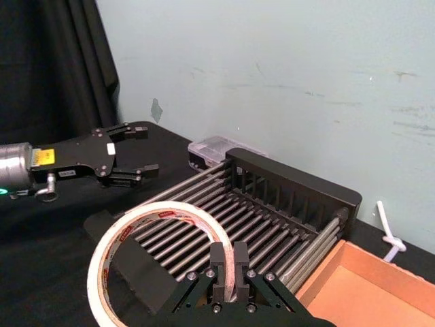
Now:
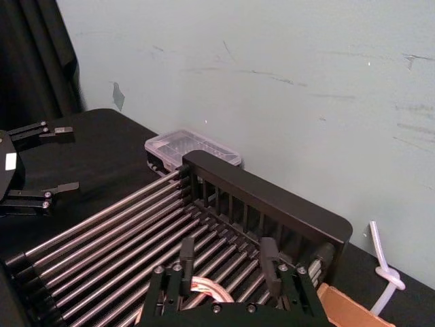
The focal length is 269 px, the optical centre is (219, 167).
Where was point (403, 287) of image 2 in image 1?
[404, 249]
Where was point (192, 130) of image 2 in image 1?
[225, 136]
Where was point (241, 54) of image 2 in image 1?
[271, 73]
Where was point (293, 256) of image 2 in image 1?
[317, 225]
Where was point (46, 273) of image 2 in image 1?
[133, 232]
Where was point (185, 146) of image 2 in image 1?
[222, 148]
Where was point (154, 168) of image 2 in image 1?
[196, 166]
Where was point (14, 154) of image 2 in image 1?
[112, 144]
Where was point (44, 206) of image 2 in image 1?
[137, 179]
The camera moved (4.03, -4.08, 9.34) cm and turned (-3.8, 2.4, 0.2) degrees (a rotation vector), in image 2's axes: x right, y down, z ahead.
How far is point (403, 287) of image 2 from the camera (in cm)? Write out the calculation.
In image 1: (404, 249)
Lens distortion: small
With the camera's turn undone = (404, 249) rotated by (3.8, -2.4, -0.2) degrees = (385, 227)
Disparity in y = 227 - 287 = -60 px
Pixels from centre = 227 - 167 = 60 px
Depth = (focal length × move down - pixels from centre × move ahead) / disparity = (269 × (-4.08) - 60 × 9.34) / (-60) = (-1097.52 - 560.4) / (-60) = -1657.92 / (-60) = 27.6 cm
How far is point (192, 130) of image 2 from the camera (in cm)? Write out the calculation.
In image 1: (225, 136)
Lens distortion: small
With the camera's turn undone = (225, 136) rotated by (3.8, -2.4, -0.2) degrees = (214, 118)
Disparity in x = 214 - 192 = 22 px
Pixels from centre = 214 - 219 = -5 px
Depth = (focal length × move right - pixels from centre × move ahead) / disparity = (269 × 4.03 - (-5) × 9.34) / 22 = (1084.07 - (-46.7)) / 22 = 1130.77 / 22 = 51.4 cm
